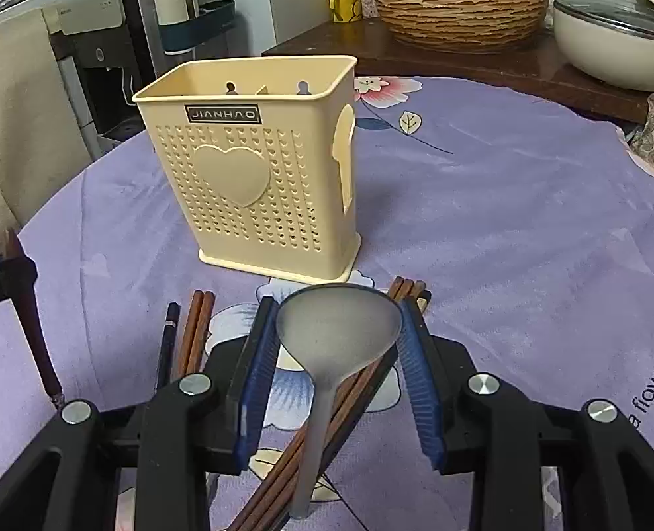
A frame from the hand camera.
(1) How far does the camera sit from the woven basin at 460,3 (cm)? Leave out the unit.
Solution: 56.4
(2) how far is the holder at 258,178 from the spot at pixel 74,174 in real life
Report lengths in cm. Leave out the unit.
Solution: 100.6
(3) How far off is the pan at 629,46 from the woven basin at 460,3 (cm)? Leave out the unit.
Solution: 30.2
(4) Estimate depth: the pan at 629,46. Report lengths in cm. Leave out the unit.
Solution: 42.6
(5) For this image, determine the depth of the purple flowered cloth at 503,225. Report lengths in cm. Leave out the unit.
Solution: 32.0
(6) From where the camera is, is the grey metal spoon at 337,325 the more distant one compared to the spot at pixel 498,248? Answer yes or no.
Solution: no
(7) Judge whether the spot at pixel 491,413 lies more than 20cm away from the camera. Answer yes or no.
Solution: no
